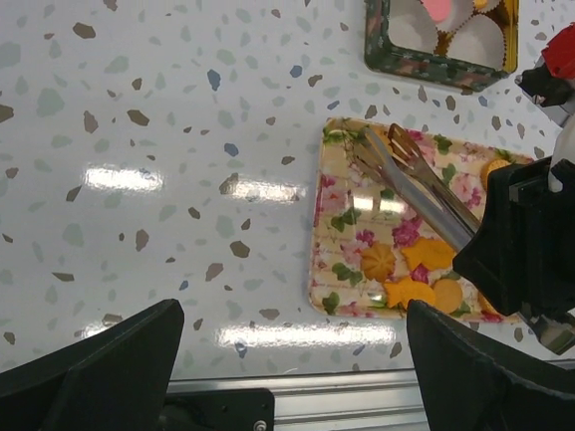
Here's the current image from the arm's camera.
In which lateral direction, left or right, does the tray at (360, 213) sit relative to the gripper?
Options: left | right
right
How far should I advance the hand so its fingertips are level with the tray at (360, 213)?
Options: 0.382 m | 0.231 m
0.231 m
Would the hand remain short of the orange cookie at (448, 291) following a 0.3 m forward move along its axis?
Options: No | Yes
No
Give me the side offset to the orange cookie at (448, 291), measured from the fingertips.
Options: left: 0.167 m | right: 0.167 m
right: 0.167 m
